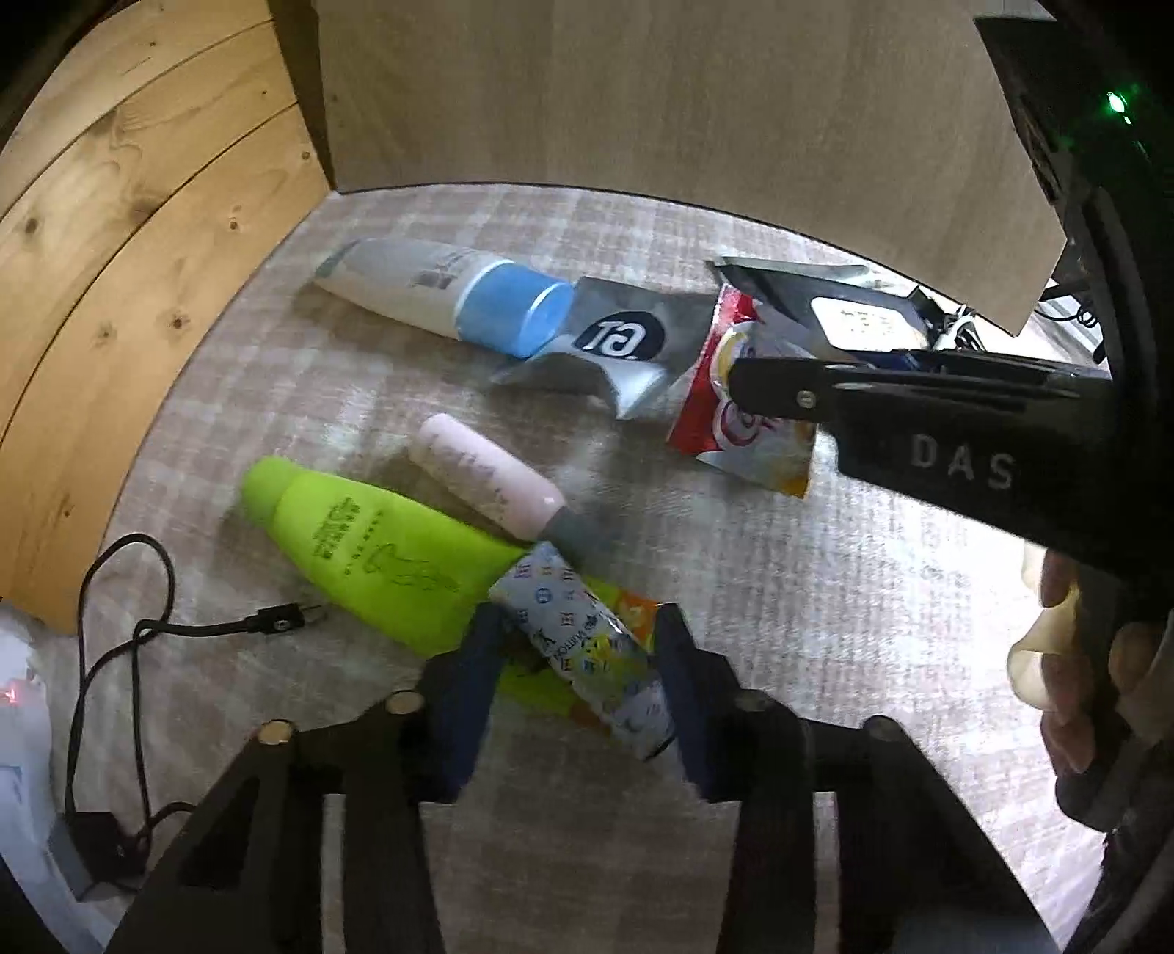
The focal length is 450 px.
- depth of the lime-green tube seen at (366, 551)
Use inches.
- Relative to the camera, the lime-green tube seen at (366, 551) sits at a depth of 5.1in.
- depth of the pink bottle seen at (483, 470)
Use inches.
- Relative to the camera, the pink bottle seen at (483, 470) sits at a depth of 5.5in.
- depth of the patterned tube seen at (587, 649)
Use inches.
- Relative to the camera, the patterned tube seen at (587, 649) sits at a depth of 4.6in.
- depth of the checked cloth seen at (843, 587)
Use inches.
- Relative to the camera, the checked cloth seen at (843, 587) sits at a depth of 5.6in.
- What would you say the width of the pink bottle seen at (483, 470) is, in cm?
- To fit around the pink bottle seen at (483, 470), the fingers should spread 2.1cm.
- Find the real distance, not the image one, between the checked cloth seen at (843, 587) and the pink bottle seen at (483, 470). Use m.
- Between the checked cloth seen at (843, 587) and the pink bottle seen at (483, 470), the distance is 0.132m.
